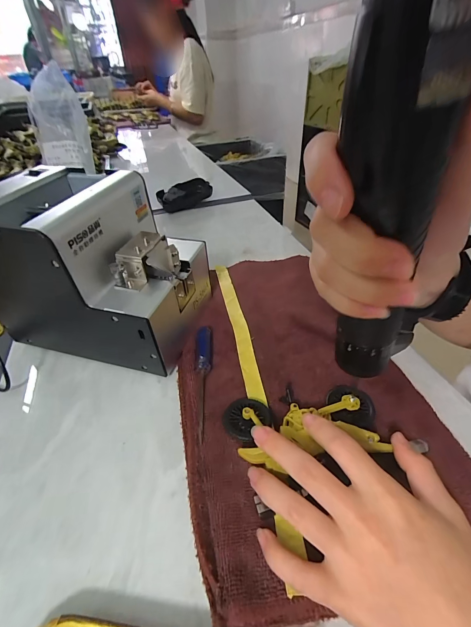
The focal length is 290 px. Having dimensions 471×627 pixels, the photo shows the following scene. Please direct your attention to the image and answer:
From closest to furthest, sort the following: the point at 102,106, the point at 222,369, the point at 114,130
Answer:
1. the point at 222,369
2. the point at 114,130
3. the point at 102,106

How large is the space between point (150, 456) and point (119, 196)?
0.220 metres

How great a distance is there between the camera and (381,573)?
0.139 meters

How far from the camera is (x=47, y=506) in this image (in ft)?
0.666

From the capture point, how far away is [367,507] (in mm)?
155

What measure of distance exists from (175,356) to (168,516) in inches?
5.50

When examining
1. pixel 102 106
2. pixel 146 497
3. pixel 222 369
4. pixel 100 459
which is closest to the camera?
pixel 146 497

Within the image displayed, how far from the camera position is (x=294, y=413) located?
226mm

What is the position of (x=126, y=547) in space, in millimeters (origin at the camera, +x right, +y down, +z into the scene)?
(-69, 148, 181)

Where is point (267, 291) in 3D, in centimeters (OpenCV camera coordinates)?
(4.0, -2.7, 36.2)

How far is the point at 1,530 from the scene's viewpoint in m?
0.192

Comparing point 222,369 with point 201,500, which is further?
point 222,369

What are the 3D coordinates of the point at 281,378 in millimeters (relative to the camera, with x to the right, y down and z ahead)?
(42, 59, 265)

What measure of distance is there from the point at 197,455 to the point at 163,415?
51 millimetres

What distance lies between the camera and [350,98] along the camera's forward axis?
117 millimetres

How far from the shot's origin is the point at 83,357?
298 millimetres

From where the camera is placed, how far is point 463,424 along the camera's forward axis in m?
0.237

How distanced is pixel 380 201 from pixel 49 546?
27.6cm

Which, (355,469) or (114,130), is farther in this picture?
(114,130)

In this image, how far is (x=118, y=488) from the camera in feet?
0.694

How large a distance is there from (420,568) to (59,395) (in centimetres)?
28.9

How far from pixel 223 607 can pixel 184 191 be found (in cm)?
58.6

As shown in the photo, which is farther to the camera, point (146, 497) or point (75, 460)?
point (75, 460)
